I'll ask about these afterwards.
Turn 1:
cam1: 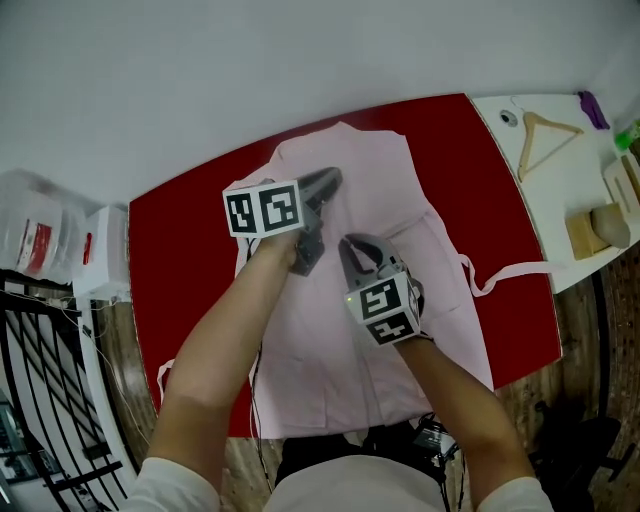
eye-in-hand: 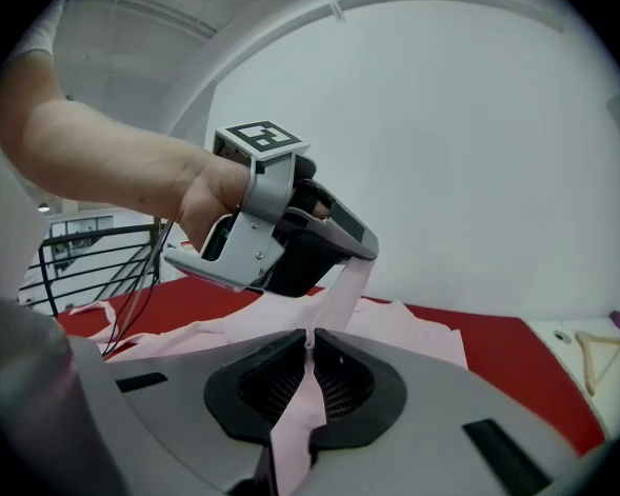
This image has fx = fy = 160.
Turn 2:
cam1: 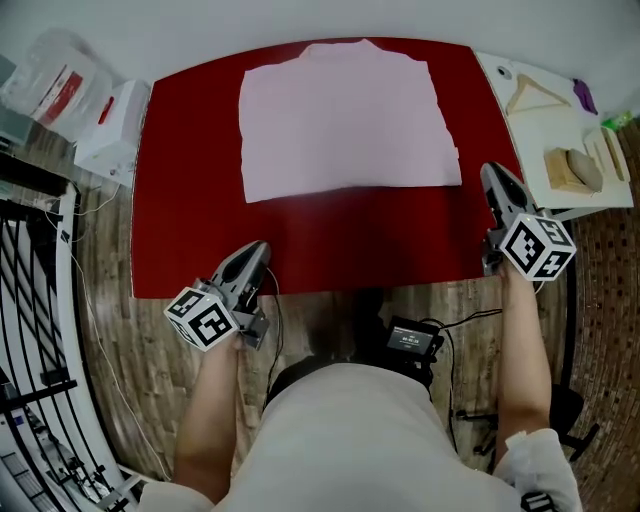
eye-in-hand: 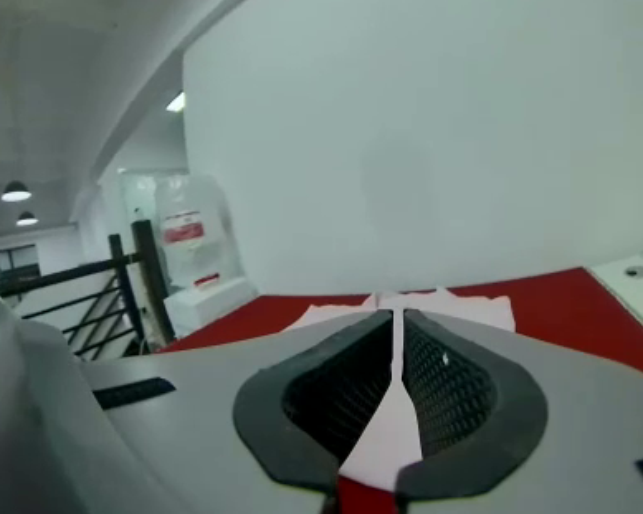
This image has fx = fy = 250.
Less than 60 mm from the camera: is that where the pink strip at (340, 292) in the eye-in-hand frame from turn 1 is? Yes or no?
No
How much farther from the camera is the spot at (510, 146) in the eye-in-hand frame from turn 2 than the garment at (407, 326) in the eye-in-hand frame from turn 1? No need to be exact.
175 mm
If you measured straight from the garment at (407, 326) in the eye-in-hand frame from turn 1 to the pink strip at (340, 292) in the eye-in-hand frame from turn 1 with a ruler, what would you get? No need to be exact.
~275 mm
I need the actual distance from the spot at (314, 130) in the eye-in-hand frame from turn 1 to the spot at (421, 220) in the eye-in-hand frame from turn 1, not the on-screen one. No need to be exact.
~454 mm
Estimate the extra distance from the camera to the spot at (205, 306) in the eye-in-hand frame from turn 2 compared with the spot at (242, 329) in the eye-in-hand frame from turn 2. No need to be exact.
~127 mm
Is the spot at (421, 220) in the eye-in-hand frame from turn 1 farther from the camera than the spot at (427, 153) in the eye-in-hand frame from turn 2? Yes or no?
No
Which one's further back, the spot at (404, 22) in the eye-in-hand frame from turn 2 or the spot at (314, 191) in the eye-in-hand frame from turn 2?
The spot at (314, 191) in the eye-in-hand frame from turn 2
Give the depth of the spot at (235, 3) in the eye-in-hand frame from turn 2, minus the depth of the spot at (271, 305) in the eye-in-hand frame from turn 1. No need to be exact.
468 mm
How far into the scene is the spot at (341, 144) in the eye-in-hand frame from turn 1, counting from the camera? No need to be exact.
~447 mm
